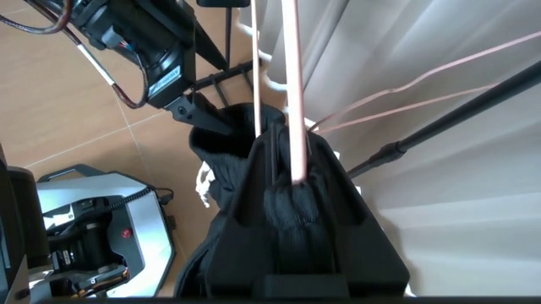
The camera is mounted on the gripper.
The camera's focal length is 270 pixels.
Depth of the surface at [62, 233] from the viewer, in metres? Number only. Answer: 0.893
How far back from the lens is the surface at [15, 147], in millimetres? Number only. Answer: 1134
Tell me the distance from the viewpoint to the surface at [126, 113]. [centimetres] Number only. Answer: 124.1
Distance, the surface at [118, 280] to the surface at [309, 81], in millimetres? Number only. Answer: 1049
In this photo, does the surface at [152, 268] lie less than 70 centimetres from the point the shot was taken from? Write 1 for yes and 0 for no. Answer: 0
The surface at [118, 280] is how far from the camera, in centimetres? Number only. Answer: 92.1
